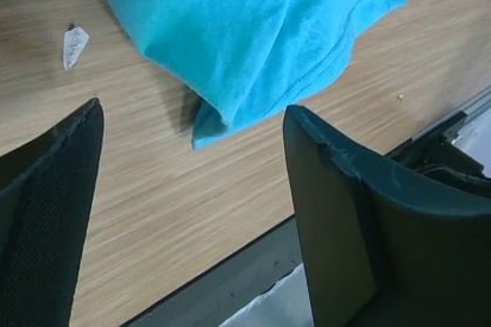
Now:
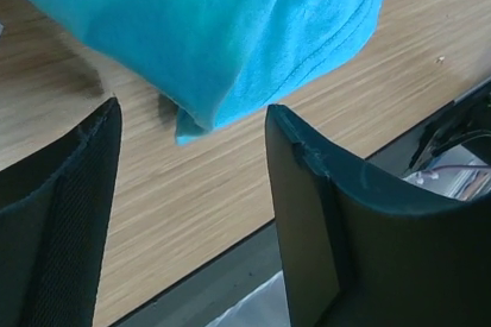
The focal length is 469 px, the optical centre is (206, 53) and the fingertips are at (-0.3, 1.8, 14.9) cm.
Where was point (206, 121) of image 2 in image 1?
[229, 120]
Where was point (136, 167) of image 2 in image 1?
[154, 169]
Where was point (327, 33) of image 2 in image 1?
[313, 61]
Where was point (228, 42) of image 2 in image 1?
[245, 60]
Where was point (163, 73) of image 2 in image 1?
[199, 81]
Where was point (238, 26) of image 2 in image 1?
[252, 48]
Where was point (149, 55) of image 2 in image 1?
[190, 66]
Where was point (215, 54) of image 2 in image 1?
[236, 69]
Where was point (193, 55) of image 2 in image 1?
[221, 69]
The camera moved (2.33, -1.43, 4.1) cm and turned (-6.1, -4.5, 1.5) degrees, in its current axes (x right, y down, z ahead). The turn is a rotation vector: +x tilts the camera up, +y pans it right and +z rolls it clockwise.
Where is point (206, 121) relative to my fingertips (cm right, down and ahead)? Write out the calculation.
Same point in image 1: (229, 120)
Lens distortion: small
Corrected for the turn = (229, 120) rotated by (6.1, 4.5, -1.5) degrees = (267, 69)
Parallax in x = 267 - 206 = 61 px
Pixels from centre = 267 - 206 = 61 px
Depth = (focal length × move right - pixels from centre × move ahead) / parallax = (469 × 2.33 - 61 × 4.1) / 61 = (1092.77 - 250.1) / 61 = 842.67 / 61 = 13.8 cm
Right of the camera = (x - centre x) × depth / focal length = (206 - 206) × 13.8 / 469 = 0.0 cm
Down from the camera = (y - centre y) × depth / focal length = (121 - 53) × 13.8 / 469 = 2.0 cm
Offset = (right, down, depth) - fingertips = (0.0, 2.0, 13.8) - (-0.3, 1.8, 14.9) = (0.3, 0.2, -1.1) cm
If I closed now, would that point be between the fingertips? yes
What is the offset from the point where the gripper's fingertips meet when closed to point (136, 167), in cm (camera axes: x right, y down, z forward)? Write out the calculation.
Same point in image 1: (154, 169)
Lens distortion: small
Corrected for the turn = (154, 169) rotated by (6.1, 4.5, -1.5) degrees = (194, 117)
Parallax in x = 194 - 136 = 58 px
Pixels from centre = 194 - 206 = -12 px
Depth = (focal length × move right - pixels from centre × move ahead) / parallax = (469 × 2.33 - (-12) × 4.1) / 58 = (1092.77 - (-49.2)) / 58 = 1141.97 / 58 = 19.7 cm
Right of the camera = (x - centre x) × depth / focal length = (136 - 206) × 19.7 / 469 = -2.9 cm
Down from the camera = (y - centre y) × depth / focal length = (167 - 53) × 19.7 / 469 = 4.8 cm
Offset = (right, down, depth) - fingertips = (-2.9, 4.8, 19.7) - (-0.3, 1.8, 14.9) = (-2.6, 3.0, 4.8) cm
If I closed now, would that point be between the fingertips? no
